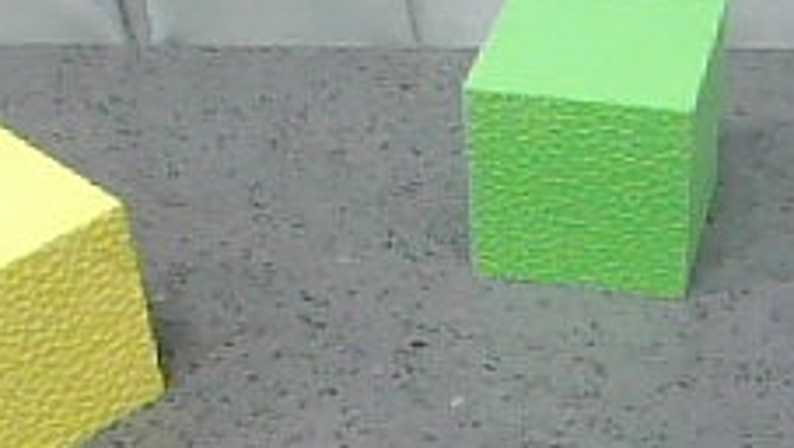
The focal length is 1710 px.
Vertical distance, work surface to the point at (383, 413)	0 centimetres
